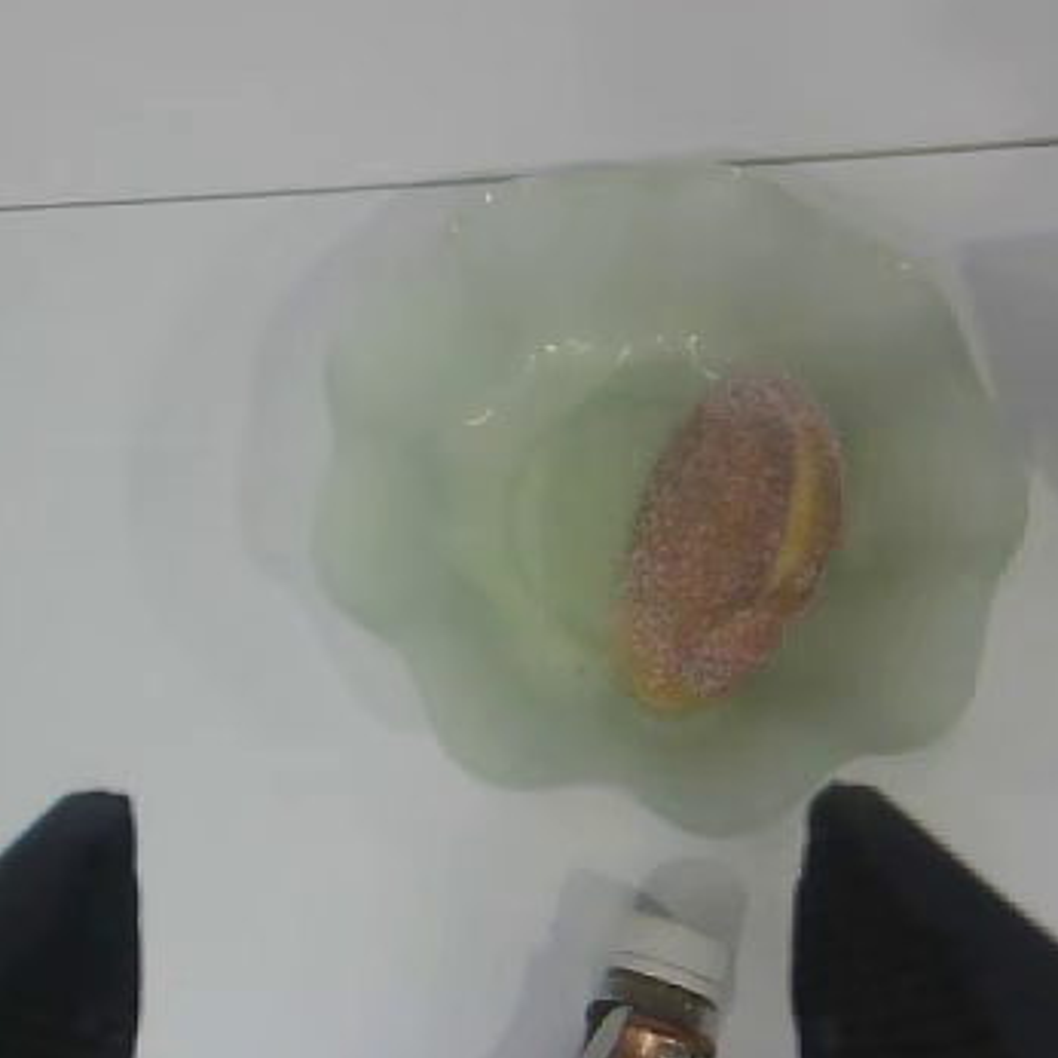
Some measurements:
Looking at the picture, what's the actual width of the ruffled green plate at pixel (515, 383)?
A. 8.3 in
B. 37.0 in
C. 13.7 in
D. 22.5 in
A. 8.3 in
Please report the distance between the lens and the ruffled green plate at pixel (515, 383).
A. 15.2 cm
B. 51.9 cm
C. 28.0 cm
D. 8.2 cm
B. 51.9 cm
